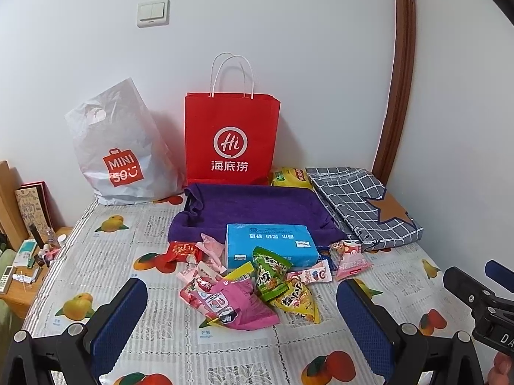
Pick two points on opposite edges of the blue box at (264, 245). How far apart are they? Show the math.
Real span ≈ 15.5 cm
Endpoints: (225, 246), (314, 245)
Apparent span = sqrt((314 - 225)^2 + (246 - 245)^2) = 89 px
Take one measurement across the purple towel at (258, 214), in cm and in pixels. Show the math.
Real span ≈ 34.1 cm
Endpoints: (179, 212), (330, 216)
Apparent span = sqrt((330 - 179)^2 + (216 - 212)^2) = 151 px
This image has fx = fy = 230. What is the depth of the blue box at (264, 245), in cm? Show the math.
Distance = focal length * real span / apparent span = 230 * 15.5 / 89 = 40.1 cm
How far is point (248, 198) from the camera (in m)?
0.618
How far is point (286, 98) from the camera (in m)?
0.608
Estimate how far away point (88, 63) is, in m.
0.436
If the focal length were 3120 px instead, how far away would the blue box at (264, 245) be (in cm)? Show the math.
Distance = focal length * real span / apparent span = 3120 * 15.5 / 89 = 543.4 cm
